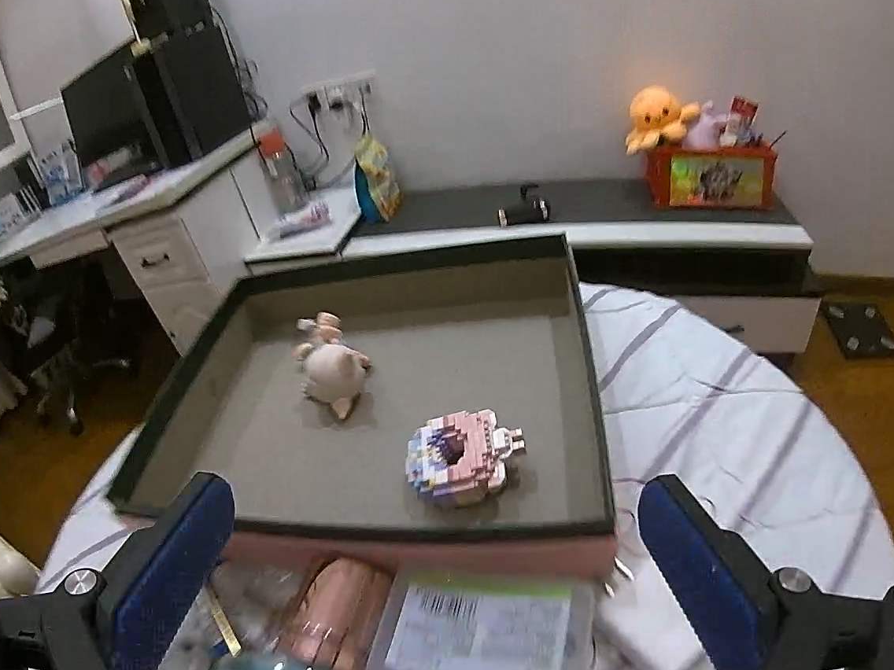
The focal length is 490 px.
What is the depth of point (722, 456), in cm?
23.4
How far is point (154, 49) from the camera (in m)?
0.943
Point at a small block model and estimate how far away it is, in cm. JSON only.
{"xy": [457, 454], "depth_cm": 25.8}
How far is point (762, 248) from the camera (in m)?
0.896
